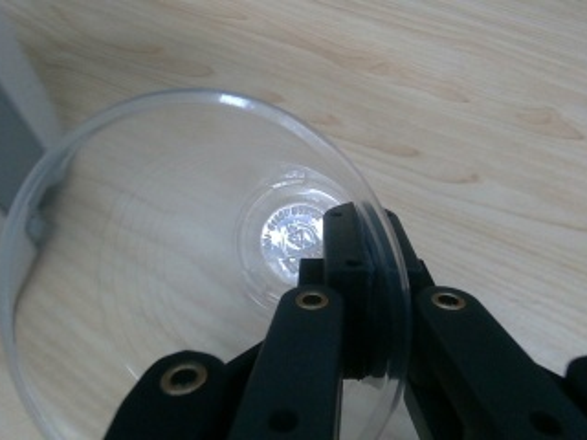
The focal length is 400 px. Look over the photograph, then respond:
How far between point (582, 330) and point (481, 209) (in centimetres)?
6.7

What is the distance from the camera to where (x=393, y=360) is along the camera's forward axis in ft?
0.266

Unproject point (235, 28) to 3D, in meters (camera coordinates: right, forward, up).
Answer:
(-0.039, 0.277, 0.132)

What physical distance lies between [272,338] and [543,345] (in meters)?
0.140

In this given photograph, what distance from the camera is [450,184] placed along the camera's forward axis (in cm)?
20.0

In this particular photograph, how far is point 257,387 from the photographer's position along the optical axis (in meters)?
0.055

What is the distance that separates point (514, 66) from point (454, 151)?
0.098 m

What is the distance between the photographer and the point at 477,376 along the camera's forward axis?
5.4cm

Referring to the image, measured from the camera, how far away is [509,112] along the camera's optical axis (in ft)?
0.756

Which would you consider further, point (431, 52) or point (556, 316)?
point (431, 52)

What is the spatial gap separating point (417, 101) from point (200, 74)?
0.436 feet

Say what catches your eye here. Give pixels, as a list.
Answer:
- clear plastic cup (156, 275)

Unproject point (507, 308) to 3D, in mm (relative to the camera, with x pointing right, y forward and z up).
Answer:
(90, 162, -38)

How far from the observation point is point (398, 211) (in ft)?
0.623

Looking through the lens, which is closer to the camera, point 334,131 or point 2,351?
point 2,351

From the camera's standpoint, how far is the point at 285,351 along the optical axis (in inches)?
2.43

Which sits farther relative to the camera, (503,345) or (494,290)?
(494,290)

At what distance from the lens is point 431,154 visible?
0.211m
